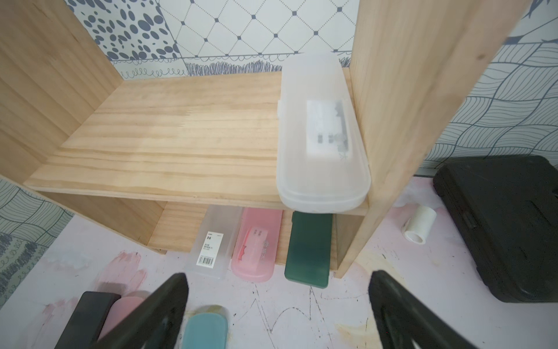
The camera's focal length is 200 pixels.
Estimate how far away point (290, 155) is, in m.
0.17
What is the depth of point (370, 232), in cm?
18.8
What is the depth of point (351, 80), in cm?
24.7
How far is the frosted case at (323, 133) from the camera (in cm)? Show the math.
Real size ≈ 7.4 cm
Edges: (278, 133), (360, 133)
Apparent size = 360 - 278 = 82 px
Distance = focal length * real size / apparent size = 200 * 7.4 / 82 = 18.0 cm
